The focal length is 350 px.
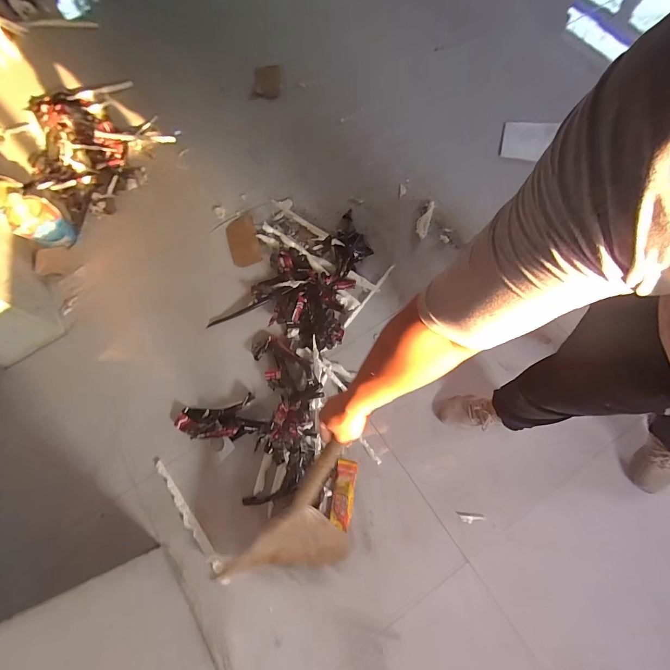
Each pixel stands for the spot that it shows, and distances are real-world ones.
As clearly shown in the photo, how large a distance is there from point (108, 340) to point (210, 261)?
65.9cm

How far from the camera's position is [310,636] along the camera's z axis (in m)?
1.085

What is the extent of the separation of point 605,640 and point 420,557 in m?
0.599

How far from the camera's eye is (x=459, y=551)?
1.127 m

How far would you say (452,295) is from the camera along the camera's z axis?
392 millimetres

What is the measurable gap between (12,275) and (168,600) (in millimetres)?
1239

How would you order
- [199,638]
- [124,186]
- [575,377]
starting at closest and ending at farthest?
[575,377], [199,638], [124,186]

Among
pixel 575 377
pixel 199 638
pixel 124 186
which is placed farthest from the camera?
pixel 124 186

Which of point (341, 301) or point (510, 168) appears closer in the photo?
point (341, 301)

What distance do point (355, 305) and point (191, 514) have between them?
0.930 m

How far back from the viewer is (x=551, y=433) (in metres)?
1.192

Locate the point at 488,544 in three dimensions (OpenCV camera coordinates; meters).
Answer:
(0.493, 0.675, 1.127)

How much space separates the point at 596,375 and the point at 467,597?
0.880 m

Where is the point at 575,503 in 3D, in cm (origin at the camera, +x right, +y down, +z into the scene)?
(80.0, 56.3, 116.7)

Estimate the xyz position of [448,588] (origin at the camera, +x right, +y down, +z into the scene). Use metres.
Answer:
(0.357, 0.800, 1.104)

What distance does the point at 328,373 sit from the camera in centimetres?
128.7

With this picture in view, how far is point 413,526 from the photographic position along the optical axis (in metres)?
1.155

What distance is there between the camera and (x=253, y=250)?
1.502 m

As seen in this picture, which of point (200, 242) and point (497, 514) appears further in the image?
point (200, 242)

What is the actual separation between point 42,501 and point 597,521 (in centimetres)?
257.4

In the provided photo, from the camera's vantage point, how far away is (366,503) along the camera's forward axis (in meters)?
1.168

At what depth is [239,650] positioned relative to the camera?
1061 mm

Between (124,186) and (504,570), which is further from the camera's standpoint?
(124,186)
